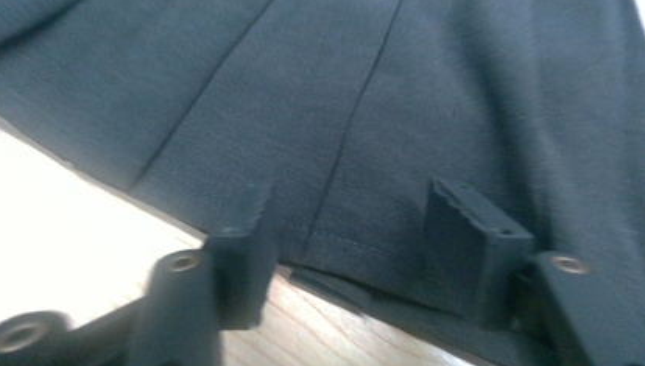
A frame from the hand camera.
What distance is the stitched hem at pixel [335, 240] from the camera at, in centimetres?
10.8 cm
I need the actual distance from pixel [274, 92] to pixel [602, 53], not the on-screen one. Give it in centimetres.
15.5 cm
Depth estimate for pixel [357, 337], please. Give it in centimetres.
9.7 cm
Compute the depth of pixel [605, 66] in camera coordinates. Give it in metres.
0.155 m
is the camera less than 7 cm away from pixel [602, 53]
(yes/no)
no
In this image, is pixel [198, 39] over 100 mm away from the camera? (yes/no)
yes
